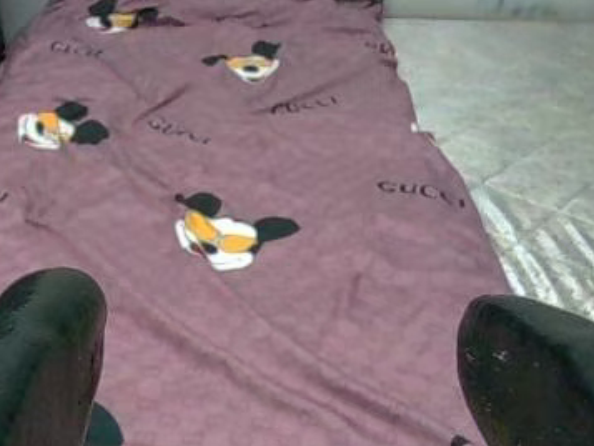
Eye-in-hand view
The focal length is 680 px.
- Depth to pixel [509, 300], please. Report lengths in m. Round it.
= 0.10
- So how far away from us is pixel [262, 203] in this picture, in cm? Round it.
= 75
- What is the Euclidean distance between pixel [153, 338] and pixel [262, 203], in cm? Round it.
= 24
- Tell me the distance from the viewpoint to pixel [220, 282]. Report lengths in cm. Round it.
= 62
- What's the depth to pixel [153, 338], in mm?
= 558
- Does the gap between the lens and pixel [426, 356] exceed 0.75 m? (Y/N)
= N
